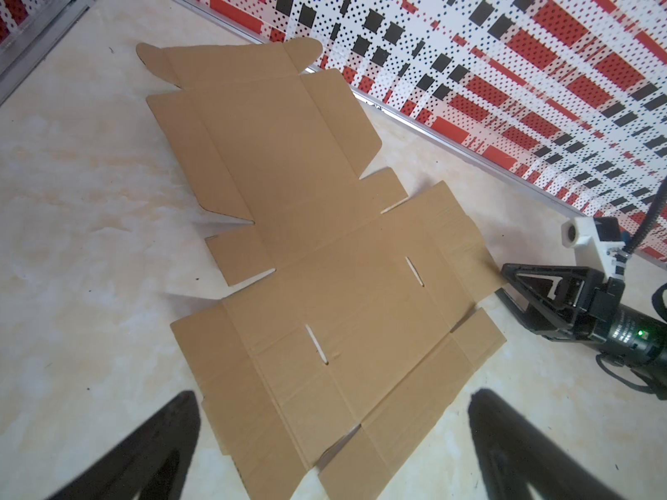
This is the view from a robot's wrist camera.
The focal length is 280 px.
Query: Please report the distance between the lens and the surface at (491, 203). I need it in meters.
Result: 0.443 meters
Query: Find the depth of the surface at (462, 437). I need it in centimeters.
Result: 29.6 centimeters
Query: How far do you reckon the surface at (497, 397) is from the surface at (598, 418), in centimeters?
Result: 46.4 centimeters
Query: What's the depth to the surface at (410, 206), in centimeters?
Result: 37.1 centimeters
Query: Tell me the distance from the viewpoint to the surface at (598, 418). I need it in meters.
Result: 0.384 meters
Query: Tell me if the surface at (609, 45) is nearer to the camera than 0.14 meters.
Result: Nope
